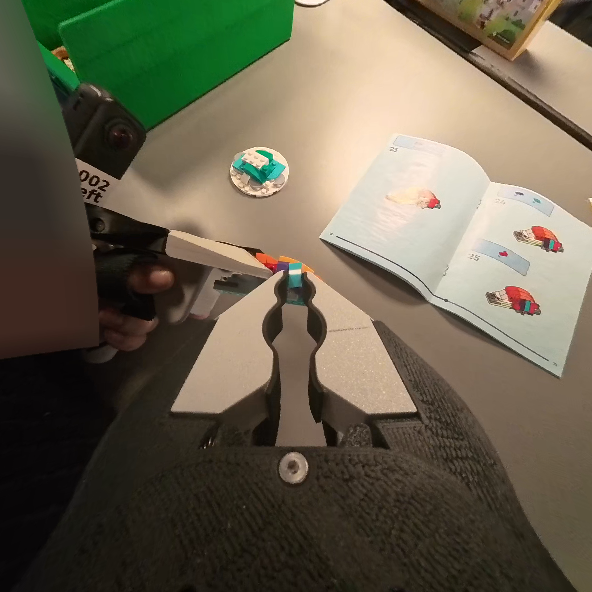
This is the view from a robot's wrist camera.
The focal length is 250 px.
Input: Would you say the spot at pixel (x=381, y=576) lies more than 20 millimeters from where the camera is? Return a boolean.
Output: true
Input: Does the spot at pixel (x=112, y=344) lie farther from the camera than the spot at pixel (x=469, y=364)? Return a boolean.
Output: false
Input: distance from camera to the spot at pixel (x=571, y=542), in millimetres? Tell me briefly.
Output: Roughly 184 millimeters.
